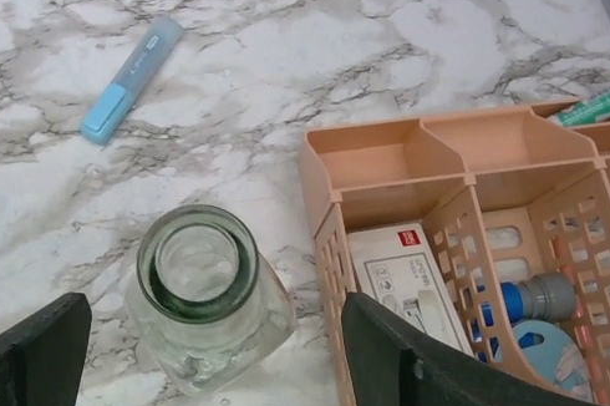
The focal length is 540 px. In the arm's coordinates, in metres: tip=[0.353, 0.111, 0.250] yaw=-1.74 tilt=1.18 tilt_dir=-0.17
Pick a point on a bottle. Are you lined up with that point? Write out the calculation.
Bottle: at (206, 298)
Going straight down, the gripper lands at: (218, 305)
Gap right in the image ≈ -0.002 m
Gap up in the image ≈ -0.002 m
Image right, in the arm's axes = (cos(yaw), sin(yaw)) = (cos(-1.74), sin(-1.74)) = (-0.168, -0.986)
Image up, in the arm's axes = (-sin(yaw), cos(yaw)) = (0.986, -0.168)
Move = gap right * image right + gap up * image up = -0.002 * (-0.168, -0.986) + (-0.002) * (0.986, -0.168) = (-0.002, 0.002) m
Goal = tip + move = (0.353, 0.111) + (-0.002, 0.002) = (0.351, 0.113) m
Distance to move = sqrt((-0.002)^2 + 0.002^2) = 0.003 m
Lined up (within 0.02 m)? 0.003 < 0.02, so yes
